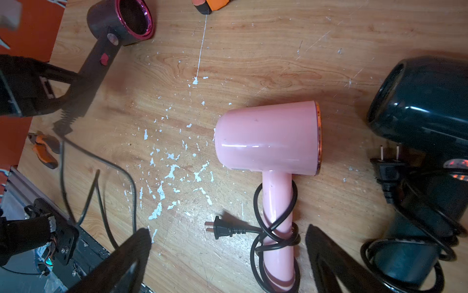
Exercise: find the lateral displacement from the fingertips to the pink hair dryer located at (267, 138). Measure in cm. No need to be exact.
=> right: 4
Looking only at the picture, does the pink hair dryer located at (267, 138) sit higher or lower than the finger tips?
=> Higher
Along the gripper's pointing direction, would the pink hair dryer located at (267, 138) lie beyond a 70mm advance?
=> Yes
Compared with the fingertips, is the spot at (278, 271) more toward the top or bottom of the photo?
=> Bottom
